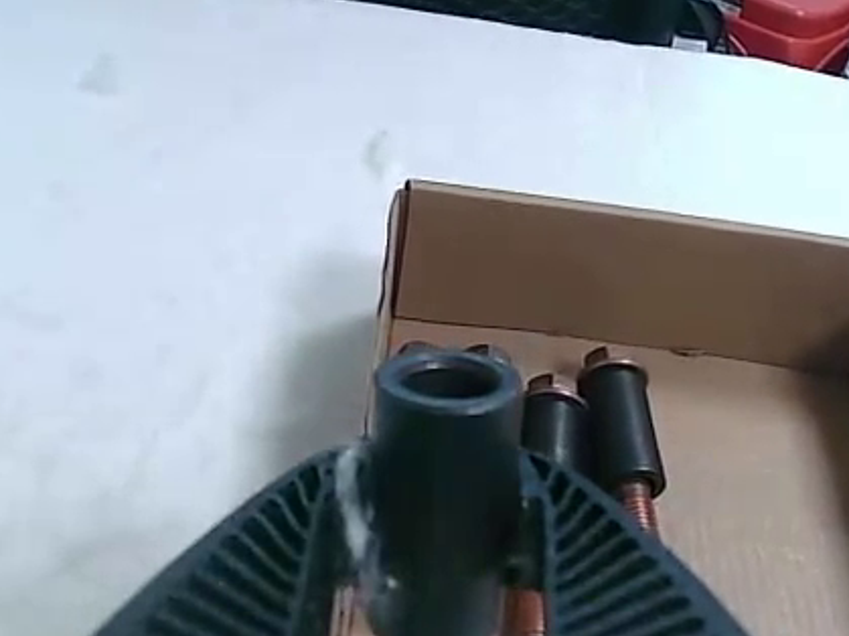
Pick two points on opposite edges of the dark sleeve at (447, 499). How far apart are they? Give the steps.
Physical span ~ 2.4 cm
Opposite edges: (340, 508), (524, 494)
Apparent span = sqrt((524 - 340)**2 + (508 - 494)**2) = 185 px
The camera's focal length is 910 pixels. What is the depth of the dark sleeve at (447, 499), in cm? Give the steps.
Depth = focal length * physical span / apparent span = 910 * 2.4 / 185 = 11.8 cm
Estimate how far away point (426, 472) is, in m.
0.114
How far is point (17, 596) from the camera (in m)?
0.210
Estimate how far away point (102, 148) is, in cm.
33.4
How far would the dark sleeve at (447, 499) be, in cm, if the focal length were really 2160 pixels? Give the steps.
Depth = focal length * physical span / apparent span = 2160 * 2.4 / 185 = 28.0 cm
